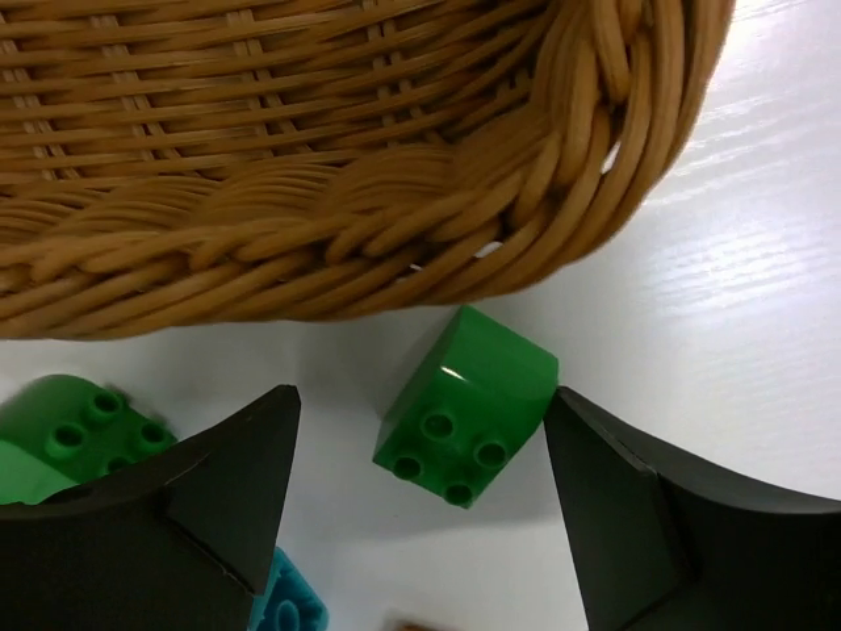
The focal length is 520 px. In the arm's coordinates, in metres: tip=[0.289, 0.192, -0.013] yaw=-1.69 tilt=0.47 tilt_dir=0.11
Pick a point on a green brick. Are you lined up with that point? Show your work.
Green brick: at (477, 397)
Where the gripper would land: (420, 397)
Gap right in the picture ≈ 0.016 m
Gap up in the picture ≈ 0.014 m
Picture right, in the arm's axes = (cos(yaw), sin(yaw)) = (cos(-1.69), sin(-1.69)) = (-0.119, -0.993)
Picture up, in the arm's axes = (-sin(yaw), cos(yaw)) = (0.993, -0.119)
Move = gap right · picture right + gap up · picture up = 0.016 · (-0.119, -0.993) + 0.014 · (0.993, -0.119) = (0.012, -0.018) m
New position = tip + move = (0.289, 0.192) + (0.012, -0.018) = (0.301, 0.174) m
Length of the move = √(0.012² + (-0.018)²) = 0.022 m
Lined up (within 0.02 m)? 0.022 ≥ 0.02, so no
